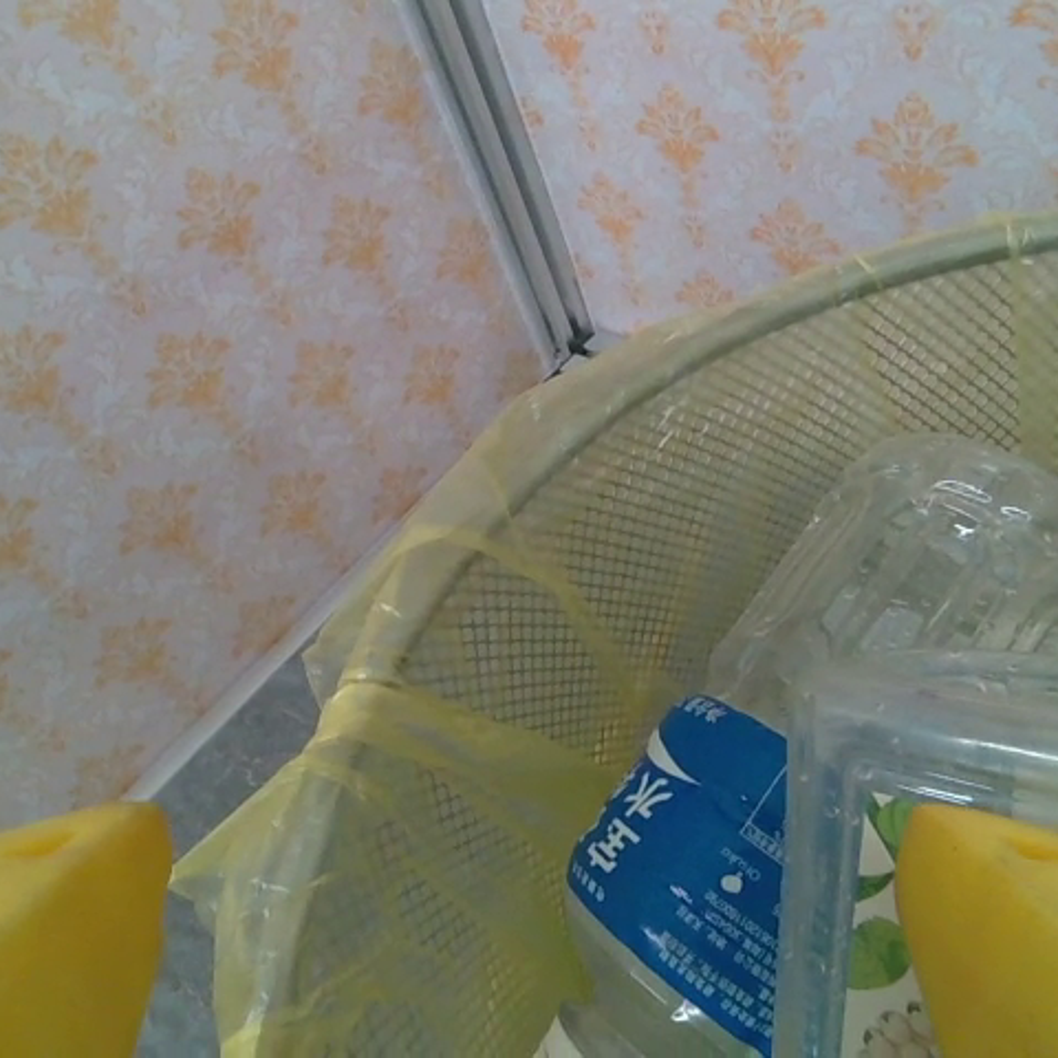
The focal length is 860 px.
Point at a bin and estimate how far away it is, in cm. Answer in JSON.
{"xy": [556, 594], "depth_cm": 17.8}
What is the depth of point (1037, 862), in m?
0.08
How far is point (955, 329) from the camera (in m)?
0.18
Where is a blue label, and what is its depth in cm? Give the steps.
Pixel: (679, 865)
Edges: (569, 868), (781, 879)
Apparent span = √((781 − 569)² + (879 − 868)²) = 212 px
Real span ≈ 4.0 cm
Distance = focal length × real span ÷ apparent span = 860 × 4.0 ÷ 212 = 16.2 cm
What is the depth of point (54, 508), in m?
0.49
